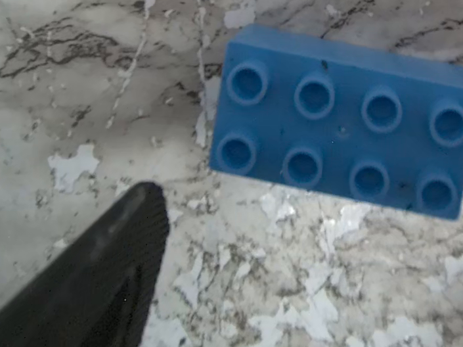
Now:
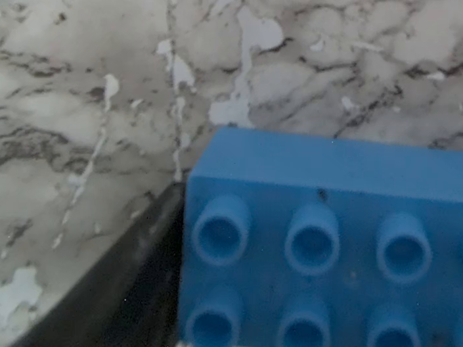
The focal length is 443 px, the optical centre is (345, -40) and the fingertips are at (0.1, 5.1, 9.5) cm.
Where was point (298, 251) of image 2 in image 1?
[303, 101]
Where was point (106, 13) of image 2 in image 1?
out of view
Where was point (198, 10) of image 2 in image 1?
out of view
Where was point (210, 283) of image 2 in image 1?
[236, 121]
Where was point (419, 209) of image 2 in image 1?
[393, 83]
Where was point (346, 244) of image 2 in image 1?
[338, 102]
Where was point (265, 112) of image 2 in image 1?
[267, 17]
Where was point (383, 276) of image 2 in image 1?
[365, 126]
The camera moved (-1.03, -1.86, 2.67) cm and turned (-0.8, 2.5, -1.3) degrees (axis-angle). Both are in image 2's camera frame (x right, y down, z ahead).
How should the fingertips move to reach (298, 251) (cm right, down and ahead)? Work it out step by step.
In image 1: (303, 101)
Lens distortion: small
With the camera's turn undone = (303, 101) rotated by (0.8, -2.5, 1.3) degrees = (281, 94)
Shift in y = 94 − 251 = -157 px
Pixels from centre = 94 − (-40) = 134 px
Depth = (focal length × move down − pixels from centre × move ahead) / shift = (443 × (-1.86) − 134 × 2.67) / (-157) = (-823.98 − 357.78) / (-157) = -1181.76 / (-157) = 7.5 cm
Right of the camera ≈ -0.8 cm
Down from the camera ≈ 4.6 cm
Offset = (right, down, depth) − fingertips = (-0.8, 4.6, 7.5) − (0.1, 5.1, 9.5) = (-0.9, -0.5, -2.0) cm
Would closing now pinch that exact spot? maybe
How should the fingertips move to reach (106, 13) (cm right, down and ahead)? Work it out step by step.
In image 1: out of view, so can't triangulate
Depth by eye ≈ 9.7 cm
Right of the camera = (x − centre x) × depth / focal length = (106 − 345) × 9.7 / 443 = -5.2 cm
Down from the camera = (y − centre y) × depth / focal length = (13 − (-40)) × 9.7 / 443 = 1.2 cm
Offset = (right, down, depth) − fingertips = (-5.2, 1.2, 9.7) − (0.1, 5.1, 9.5) = (-5.3, -3.9, 0.2) cm
Would closing now pinch that exact spot? no
